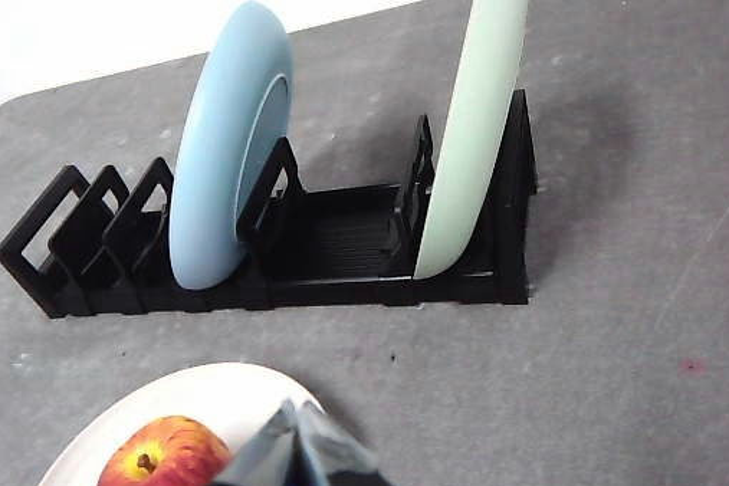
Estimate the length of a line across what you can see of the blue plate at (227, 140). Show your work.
True size ≈ 18.5 cm
Opposite edges: (187, 289), (270, 11)
Size in the image = √((270 - 187)² + (289 - 11)²) = 290 px
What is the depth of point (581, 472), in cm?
31.4
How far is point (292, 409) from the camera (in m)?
0.127
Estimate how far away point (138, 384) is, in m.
0.469
